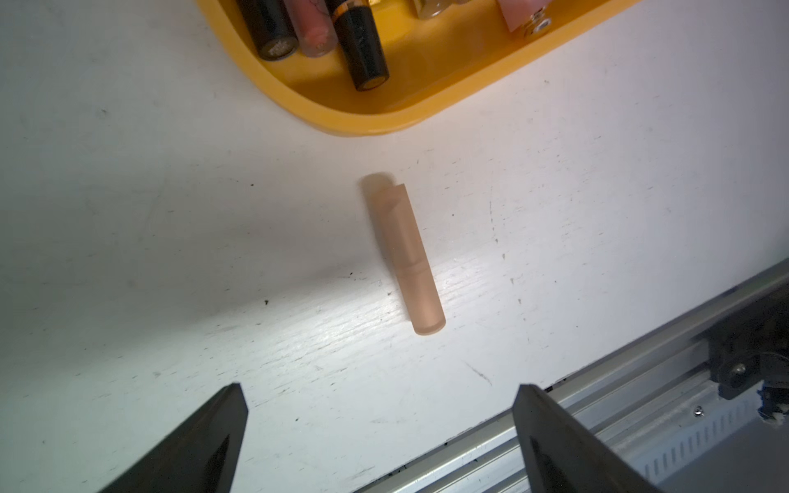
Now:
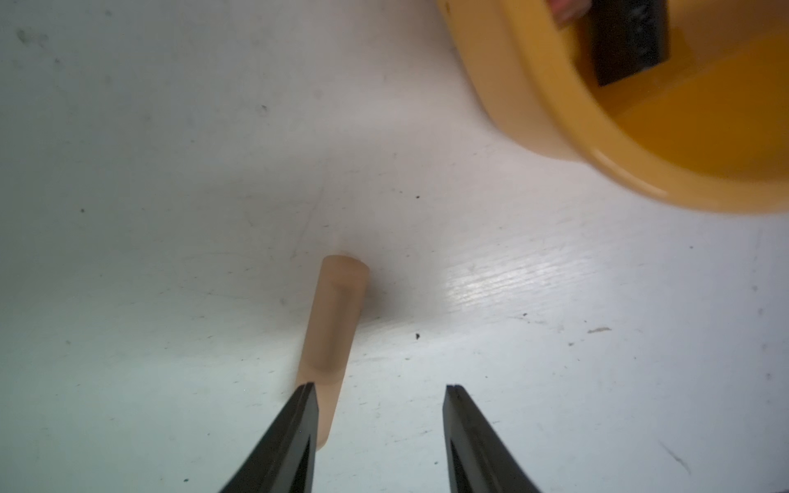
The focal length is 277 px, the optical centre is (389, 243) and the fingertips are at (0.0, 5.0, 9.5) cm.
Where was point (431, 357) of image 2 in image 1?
[280, 320]
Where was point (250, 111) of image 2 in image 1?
[90, 114]
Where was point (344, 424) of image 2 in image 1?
[204, 397]
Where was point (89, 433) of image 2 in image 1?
out of view
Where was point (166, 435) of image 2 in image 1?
out of view
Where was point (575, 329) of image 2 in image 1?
[390, 282]
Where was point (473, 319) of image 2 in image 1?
[311, 282]
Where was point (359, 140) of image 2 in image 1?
[196, 140]
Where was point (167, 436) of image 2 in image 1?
out of view
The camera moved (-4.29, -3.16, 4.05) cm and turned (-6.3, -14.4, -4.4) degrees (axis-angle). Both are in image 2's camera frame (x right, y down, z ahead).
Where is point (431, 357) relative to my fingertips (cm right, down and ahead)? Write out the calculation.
Same point in image 1: (280, 320)
Lens distortion: small
Corrected for the turn = (280, 320) rotated by (6.3, 14.4, 4.4) degrees = (352, 279)
Parallax in x = 352 - 431 = -79 px
Pixels from centre = 352 - 389 = -37 px
Depth = (focal length * move right - pixels from centre * move ahead) / parallax = (277 * (-4.29) - (-37) * 4.05) / (-79) = (-1188.33 - (-149.85)) / (-79) = -1038.48 / (-79) = 13.1 cm
Right of the camera ≈ 2.0 cm
Down from the camera ≈ 5.1 cm
From the fingertips = (right, down, depth) - fingertips = (2.0, 5.1, 13.1) - (0.0, 5.0, 9.5) = (2.0, 0.1, 3.6) cm
Between the fingers? no
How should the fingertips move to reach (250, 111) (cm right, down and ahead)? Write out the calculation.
Same point in image 1: (90, 114)
Lens distortion: small
Corrected for the turn = (90, 114) rotated by (6.3, 14.4, 4.4) degrees = (209, 88)
Parallax in x = 209 - 250 = -41 px
Pixels from centre = 209 - 389 = -180 px
Depth = (focal length * move right - pixels from centre * move ahead) / parallax = (277 * (-4.29) - (-180) * 4.05) / (-41) = (-1188.33 - (-729)) / (-41) = -459.33 / (-41) = 11.2 cm
Right of the camera ≈ -5.6 cm
Down from the camera ≈ -5.0 cm
From the fingertips = (right, down, depth) - fingertips = (-5.6, -5.0, 11.2) - (0.0, 5.0, 9.5) = (-5.6, -10.0, 1.7) cm
Between the fingers? no
